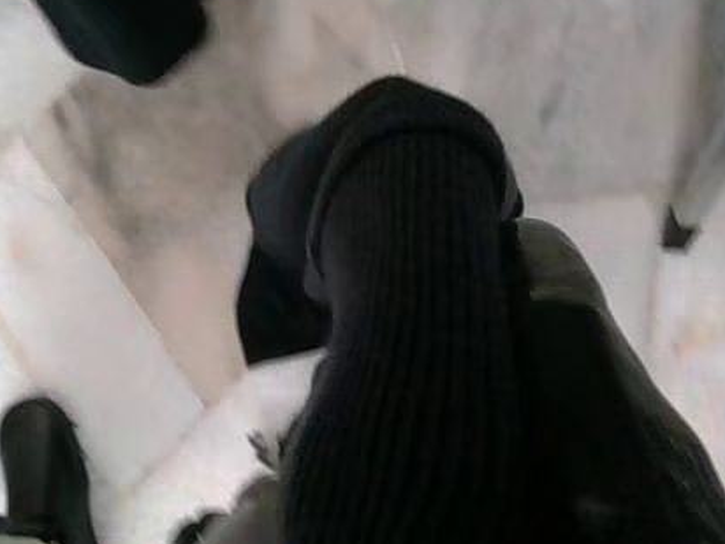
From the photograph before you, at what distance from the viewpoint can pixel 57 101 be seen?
66.3cm

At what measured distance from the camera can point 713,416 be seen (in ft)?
2.015

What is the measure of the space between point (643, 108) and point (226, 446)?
47.6 cm

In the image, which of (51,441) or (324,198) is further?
(51,441)

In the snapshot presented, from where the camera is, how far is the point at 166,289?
647 millimetres

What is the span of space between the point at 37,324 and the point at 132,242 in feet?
0.383

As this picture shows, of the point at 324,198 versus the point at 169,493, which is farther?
the point at 169,493

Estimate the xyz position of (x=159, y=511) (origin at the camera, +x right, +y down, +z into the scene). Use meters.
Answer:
(-0.183, 0.215, 0.641)

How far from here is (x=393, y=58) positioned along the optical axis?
648 millimetres

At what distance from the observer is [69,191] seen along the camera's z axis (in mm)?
657

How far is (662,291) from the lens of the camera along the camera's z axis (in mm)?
621

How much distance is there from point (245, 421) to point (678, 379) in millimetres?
380

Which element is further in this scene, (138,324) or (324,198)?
(138,324)

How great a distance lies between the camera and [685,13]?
2.086 feet

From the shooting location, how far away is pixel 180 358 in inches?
25.35

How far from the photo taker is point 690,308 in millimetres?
619

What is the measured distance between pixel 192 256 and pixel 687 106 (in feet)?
1.505

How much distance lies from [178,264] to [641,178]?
1.372 ft

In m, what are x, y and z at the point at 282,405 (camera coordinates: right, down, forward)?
(-0.071, 0.119, 0.636)

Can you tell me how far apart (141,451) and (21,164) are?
287mm

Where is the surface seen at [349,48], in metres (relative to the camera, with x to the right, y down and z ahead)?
(-0.012, -0.203, 0.651)
